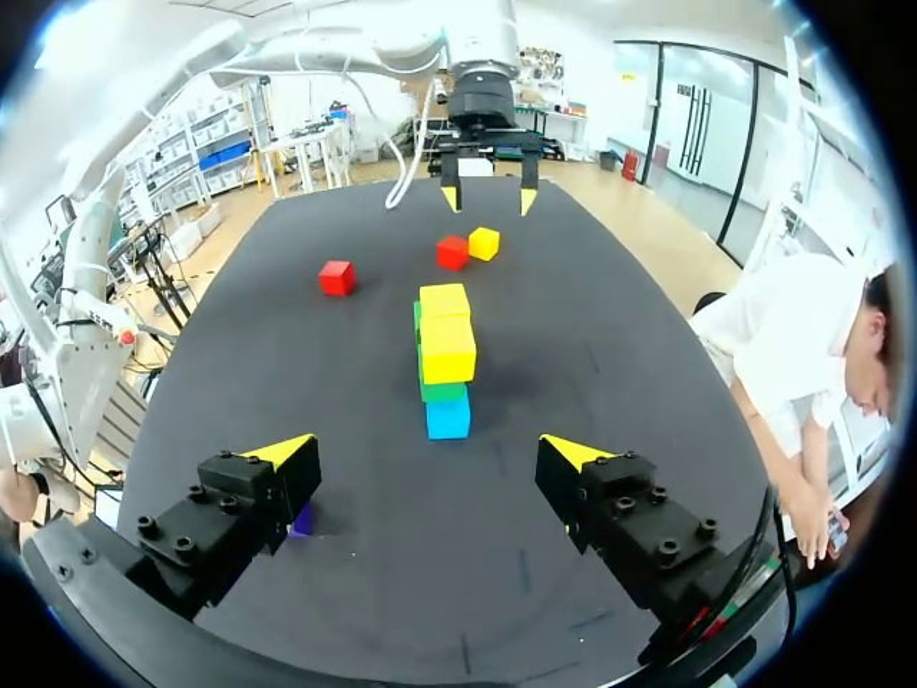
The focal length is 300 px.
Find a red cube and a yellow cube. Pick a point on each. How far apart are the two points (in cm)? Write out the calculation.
Red cube: at (338, 275), depth: about 32.2 cm
Yellow cube: at (447, 337), depth: about 17.4 cm
Gap across the image: about 13.4 cm
Depth gap = 32.2 - 17.4 = 14.8 cm
Total distance = sqrt(gap across the image^2 + depth gap^2) = sqrt(13.4^2 + 14.8^2) = 20.0 cm
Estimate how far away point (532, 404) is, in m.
0.239
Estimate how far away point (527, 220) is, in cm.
47.3
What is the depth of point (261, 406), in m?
0.238
